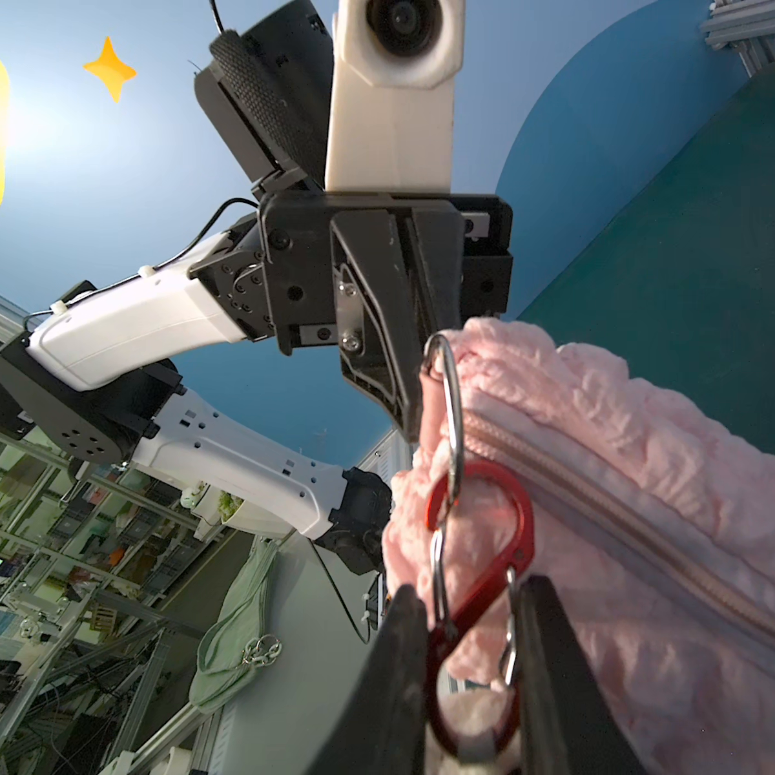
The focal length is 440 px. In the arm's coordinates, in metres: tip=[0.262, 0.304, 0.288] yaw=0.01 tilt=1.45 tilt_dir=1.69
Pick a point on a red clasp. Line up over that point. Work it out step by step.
Red clasp: pixel (466, 746)
Going straight down, the gripper lands at: (452, 617)
Gap right in the image: about 0.011 m
Gap up in the image: about -0.025 m
Image right, in the arm's axes = (cos(yaw), sin(yaw)) = (cos(0.01), sin(0.01)) = (1.000, 0.010)
Image up, in the arm's axes = (-sin(yaw), cos(yaw)) = (-0.010, 1.000)
Move = gap right * image right + gap up * image up = 0.011 * (1.000, 0.010) + (-0.025) * (-0.010, 1.000) = (0.011, -0.025) m
Target = tip + move = (0.262, 0.304) + (0.011, -0.025) = (0.273, 0.279) m
Distance to move = sqrt(0.011^2 + (-0.025)^2) = 0.027 m
Lined up before moving (within 0.02 m)? 0.027 >= 0.02, so no
